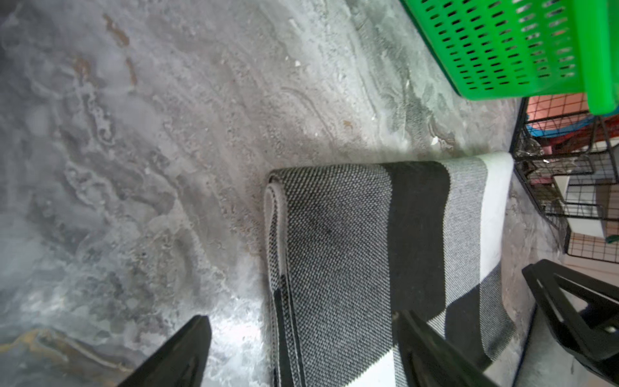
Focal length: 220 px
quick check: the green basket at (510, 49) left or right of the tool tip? right
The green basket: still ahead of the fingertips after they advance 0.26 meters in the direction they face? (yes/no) no
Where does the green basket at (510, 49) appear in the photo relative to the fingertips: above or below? above
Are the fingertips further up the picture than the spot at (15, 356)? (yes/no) yes
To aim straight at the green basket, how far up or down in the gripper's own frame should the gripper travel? 0.107 meters up
